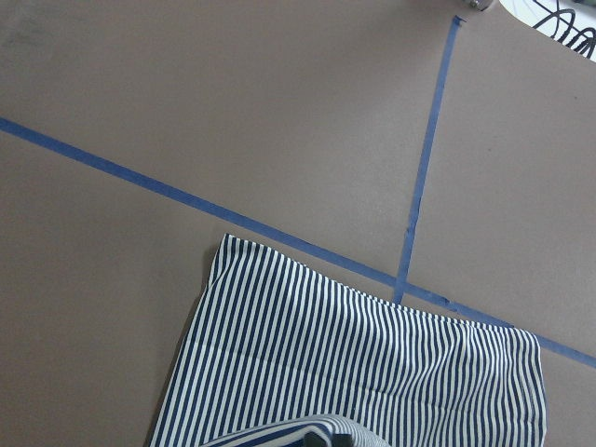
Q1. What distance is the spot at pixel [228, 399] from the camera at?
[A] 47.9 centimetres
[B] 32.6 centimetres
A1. B

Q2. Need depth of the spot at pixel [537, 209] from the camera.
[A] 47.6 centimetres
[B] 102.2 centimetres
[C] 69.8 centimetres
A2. A

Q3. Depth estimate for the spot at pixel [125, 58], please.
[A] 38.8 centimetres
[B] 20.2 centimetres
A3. A

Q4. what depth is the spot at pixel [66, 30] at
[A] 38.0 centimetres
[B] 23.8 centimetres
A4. A

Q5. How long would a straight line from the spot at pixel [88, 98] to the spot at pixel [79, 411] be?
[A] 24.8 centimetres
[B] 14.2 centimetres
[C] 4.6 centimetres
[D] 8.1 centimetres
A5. A

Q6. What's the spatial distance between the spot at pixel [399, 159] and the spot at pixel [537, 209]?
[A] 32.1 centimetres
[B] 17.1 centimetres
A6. B

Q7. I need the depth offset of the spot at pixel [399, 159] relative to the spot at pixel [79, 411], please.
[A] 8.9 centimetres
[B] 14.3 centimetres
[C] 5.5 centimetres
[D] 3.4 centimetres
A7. B

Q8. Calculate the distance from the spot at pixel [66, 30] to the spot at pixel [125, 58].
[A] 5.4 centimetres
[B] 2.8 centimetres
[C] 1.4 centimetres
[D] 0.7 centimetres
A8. A

